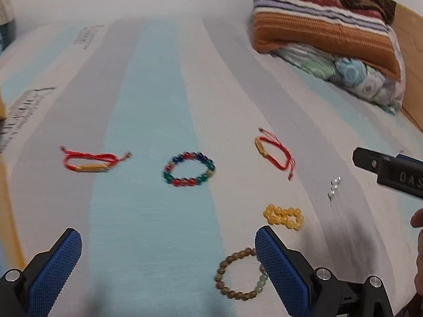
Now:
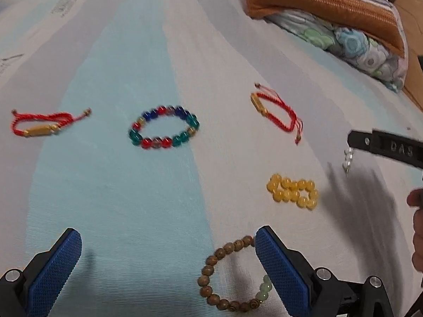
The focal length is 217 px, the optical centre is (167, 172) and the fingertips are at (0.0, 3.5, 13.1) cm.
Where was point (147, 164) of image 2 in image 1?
[178, 198]
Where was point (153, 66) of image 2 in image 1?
[176, 113]
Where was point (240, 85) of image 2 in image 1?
[247, 130]
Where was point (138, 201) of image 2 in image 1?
[173, 224]
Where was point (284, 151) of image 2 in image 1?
[279, 185]
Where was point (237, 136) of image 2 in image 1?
[243, 175]
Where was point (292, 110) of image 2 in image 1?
[288, 150]
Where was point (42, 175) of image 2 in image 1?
[98, 203]
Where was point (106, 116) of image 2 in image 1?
[144, 158]
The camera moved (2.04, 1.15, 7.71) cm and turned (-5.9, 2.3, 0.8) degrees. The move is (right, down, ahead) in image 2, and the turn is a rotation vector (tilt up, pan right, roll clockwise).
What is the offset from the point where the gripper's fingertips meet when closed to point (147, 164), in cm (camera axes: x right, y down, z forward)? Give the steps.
Same point in image 1: (178, 198)
Lens distortion: small
Without the rotation = (178, 198) rotated by (5.9, -2.3, -0.8) degrees = (169, 175)
Shift in x = 169 - 147 = 22 px
Pixels from centre = 169 - 167 = 2 px
Depth = (focal length * move right - pixels from centre * move ahead) / shift = (217 * 2.04 - 2 * 7.71) / 22 = (442.68 - 15.42) / 22 = 427.26 / 22 = 19.4 cm
Right of the camera = (x - centre x) * depth / focal length = (147 - 167) * 19.4 / 217 = -1.8 cm
Down from the camera = (y - centre y) * depth / focal length = (164 - 172) * 19.4 / 217 = -0.7 cm
Offset = (right, down, depth) - fingertips = (-1.8, -0.7, 19.4) - (0.0, 3.5, 13.1) = (-1.8, -4.2, 6.3) cm
Between the fingers? no
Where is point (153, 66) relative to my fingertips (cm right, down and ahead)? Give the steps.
Same point in image 1: (176, 113)
Lens distortion: too large to triangulate
Depth ≈ 30.3 cm
Right of the camera ≈ -2.1 cm
Down from the camera ≈ -16.1 cm
Offset = (right, down, depth) - fingertips = (-2.1, -16.1, 30.3) - (0.0, 3.5, 13.1) = (-2.1, -19.6, 17.2) cm
Between the fingers? no
